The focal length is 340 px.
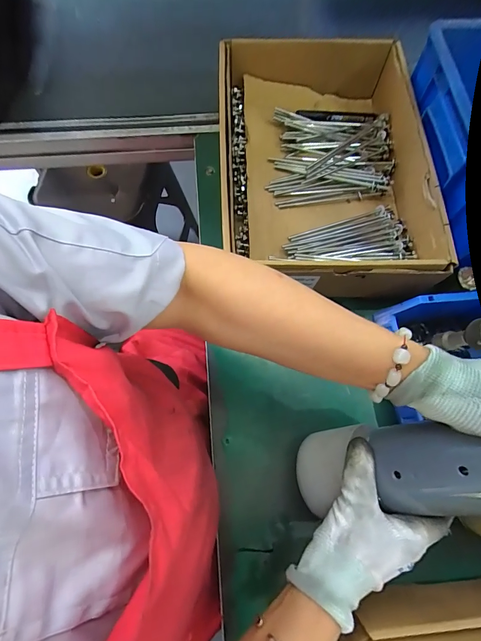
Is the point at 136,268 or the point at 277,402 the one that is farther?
the point at 277,402

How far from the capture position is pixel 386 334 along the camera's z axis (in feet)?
0.824

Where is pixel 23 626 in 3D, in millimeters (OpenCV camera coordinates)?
(-94, 132, 147)

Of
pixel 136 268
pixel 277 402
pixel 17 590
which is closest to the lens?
pixel 17 590

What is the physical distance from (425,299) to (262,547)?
0.330 meters

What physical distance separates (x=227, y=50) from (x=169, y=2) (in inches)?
12.60

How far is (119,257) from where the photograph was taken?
0.716ft

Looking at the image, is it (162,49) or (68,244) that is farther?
(162,49)

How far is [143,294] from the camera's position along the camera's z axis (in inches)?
9.01

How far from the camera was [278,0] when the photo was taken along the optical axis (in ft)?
2.784

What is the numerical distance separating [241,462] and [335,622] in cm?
17.2

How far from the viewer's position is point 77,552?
171mm

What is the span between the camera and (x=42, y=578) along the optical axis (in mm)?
158

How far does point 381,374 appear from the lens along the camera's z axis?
248 millimetres

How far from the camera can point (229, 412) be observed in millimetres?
408

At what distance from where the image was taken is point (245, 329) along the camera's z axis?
10.42 inches

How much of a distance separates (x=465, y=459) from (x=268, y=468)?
0.206m

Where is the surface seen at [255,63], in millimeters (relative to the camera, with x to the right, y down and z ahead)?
(23, -390, 520)

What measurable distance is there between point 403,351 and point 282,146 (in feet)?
1.235

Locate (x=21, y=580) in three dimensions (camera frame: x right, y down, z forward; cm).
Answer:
(-9.8, 11.6, 15.2)

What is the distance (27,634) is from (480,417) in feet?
0.885

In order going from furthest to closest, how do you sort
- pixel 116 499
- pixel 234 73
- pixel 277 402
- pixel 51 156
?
pixel 51 156, pixel 234 73, pixel 277 402, pixel 116 499
